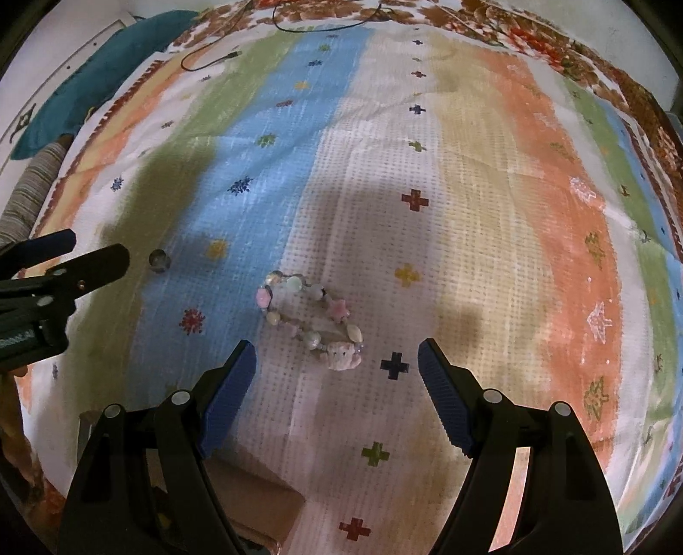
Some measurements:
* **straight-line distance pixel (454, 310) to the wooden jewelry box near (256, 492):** 175 millimeters
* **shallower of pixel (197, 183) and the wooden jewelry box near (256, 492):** The wooden jewelry box near (256, 492)
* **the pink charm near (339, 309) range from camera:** 160 millimeters
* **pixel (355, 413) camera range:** 140 millimeters
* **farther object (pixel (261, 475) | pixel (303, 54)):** Pixel (303, 54)
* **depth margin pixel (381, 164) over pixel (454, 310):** 40 millimeters
